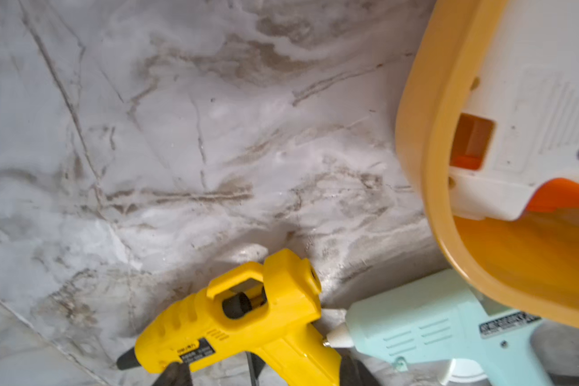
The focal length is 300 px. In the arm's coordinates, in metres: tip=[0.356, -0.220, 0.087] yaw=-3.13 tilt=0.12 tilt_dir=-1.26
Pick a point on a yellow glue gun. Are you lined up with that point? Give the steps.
Yellow glue gun: pixel (255, 309)
Going straight down, the gripper lands at: (271, 283)
Offset right in the picture ≈ -0.008 m
Offset up in the picture ≈ -0.017 m
Picture right, in the arm's axes = (cos(yaw), sin(yaw)) = (cos(-3.13), sin(-3.13)) = (-1.000, -0.012)
Picture up, in the arm's axes = (-sin(yaw), cos(yaw)) = (0.012, -1.000)
Move = offset right × picture right + offset up × picture up = -0.008 × (-1.000, -0.012) + (-0.017) × (0.012, -1.000) = (0.008, 0.017) m
New position = tip + move = (0.356, -0.220) + (0.008, 0.017) = (0.364, -0.203) m
Length of the move = √(0.008² + 0.017²) = 0.019 m
Lined up (within 0.02 m)? 0.019 < 0.02, so yes
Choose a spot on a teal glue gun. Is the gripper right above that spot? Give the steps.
Teal glue gun: pixel (425, 322)
Going straight down, the gripper lands at: (271, 283)
Offset right in the picture ≈ 0.072 m
Offset up in the picture ≈ -0.016 m
Picture right, in the arm's axes = (cos(yaw), sin(yaw)) = (cos(-3.13), sin(-3.13)) = (-1.000, -0.012)
Picture up, in the arm's axes = (-sin(yaw), cos(yaw)) = (0.012, -1.000)
Move = offset right × picture right + offset up × picture up = 0.072 × (-1.000, -0.012) + (-0.016) × (0.012, -1.000) = (-0.072, 0.015) m
New position = tip + move = (0.356, -0.220) + (-0.072, 0.015) = (0.284, -0.205) m
Length of the move = √((-0.072)² + 0.015²) = 0.074 m
Lined up (within 0.02 m)? 0.074 ≥ 0.02, so no
